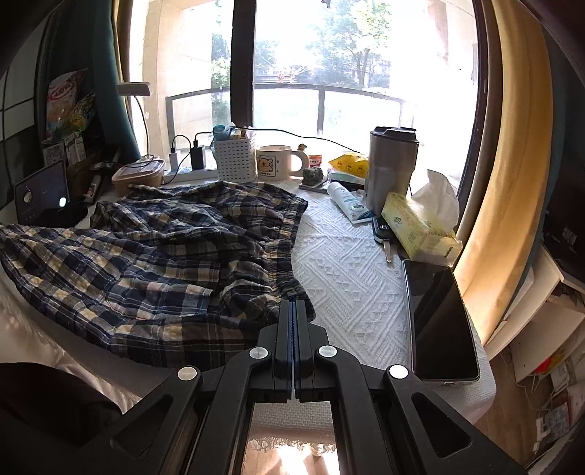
excess range of the spot at pixel (321, 202) relative to the spot at pixel (252, 297): 9.6 inches.
the spot at pixel (210, 170) compared to the spot at pixel (102, 269), nearer: The spot at pixel (102, 269).
the spot at pixel (235, 141)/the spot at pixel (308, 393) closer to camera: The spot at pixel (308, 393).
the spot at pixel (436, 234) camera distance: 9.5 inches.
